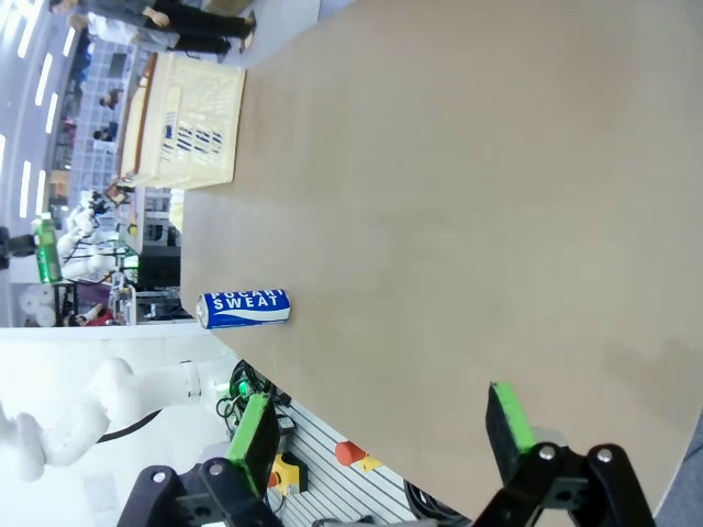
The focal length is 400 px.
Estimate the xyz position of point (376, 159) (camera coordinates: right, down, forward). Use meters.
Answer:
(0.035, -0.125, 0.414)

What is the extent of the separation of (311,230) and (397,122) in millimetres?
189

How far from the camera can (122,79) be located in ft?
11.839

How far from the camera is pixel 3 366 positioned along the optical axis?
3.740 feet

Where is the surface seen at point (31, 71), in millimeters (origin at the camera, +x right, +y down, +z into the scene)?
(-3587, -2353, 3110)

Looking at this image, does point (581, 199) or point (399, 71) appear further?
point (399, 71)

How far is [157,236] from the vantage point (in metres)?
2.813

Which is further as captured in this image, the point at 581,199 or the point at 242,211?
the point at 242,211

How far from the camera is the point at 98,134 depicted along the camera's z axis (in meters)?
3.632

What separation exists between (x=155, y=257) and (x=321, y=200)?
2224 millimetres

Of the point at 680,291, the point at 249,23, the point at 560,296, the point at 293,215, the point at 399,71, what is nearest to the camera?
the point at 680,291

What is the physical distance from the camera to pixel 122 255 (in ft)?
8.061

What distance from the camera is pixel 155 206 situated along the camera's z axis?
8.801 feet

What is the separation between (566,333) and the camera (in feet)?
0.808

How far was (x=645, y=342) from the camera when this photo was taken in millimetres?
196

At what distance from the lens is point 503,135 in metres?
0.285

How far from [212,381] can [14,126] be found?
14.743ft

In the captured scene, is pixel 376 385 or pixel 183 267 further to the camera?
pixel 183 267

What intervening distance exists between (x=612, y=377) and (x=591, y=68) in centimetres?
21.1

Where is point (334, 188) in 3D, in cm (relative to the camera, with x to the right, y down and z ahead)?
(-1.1, -10.7, 47.7)

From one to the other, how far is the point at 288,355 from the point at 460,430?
0.305m

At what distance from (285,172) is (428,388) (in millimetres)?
380

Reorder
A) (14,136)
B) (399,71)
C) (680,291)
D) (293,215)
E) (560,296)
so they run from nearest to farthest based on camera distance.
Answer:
(680,291) → (560,296) → (399,71) → (293,215) → (14,136)
